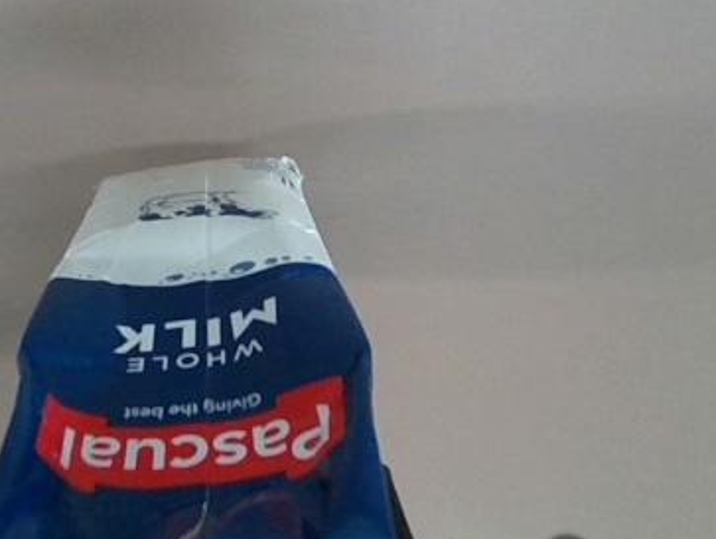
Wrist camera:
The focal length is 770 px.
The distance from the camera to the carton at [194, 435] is 5 inches.
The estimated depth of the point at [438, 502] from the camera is 17 inches.
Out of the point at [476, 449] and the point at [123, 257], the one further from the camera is the point at [476, 449].
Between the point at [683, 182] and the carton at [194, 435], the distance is 12 inches.
